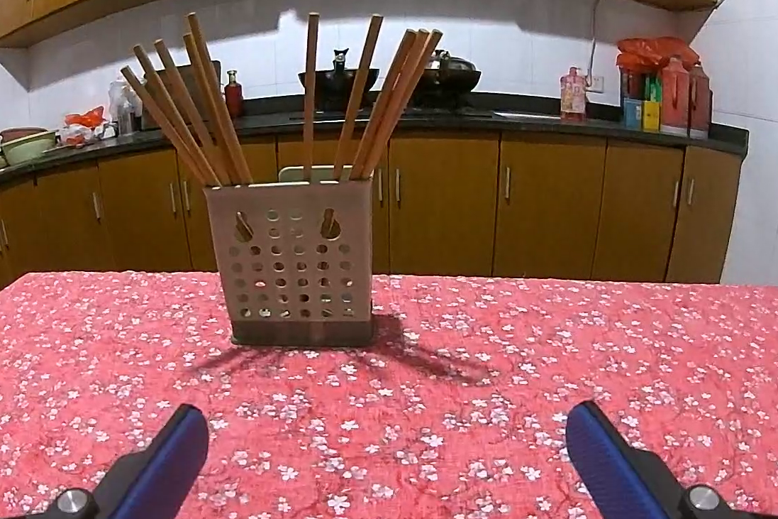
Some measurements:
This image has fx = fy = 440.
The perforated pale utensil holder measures 0.13 m across.
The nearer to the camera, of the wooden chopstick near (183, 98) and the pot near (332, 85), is the wooden chopstick.
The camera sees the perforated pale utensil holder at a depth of 0.34 m.
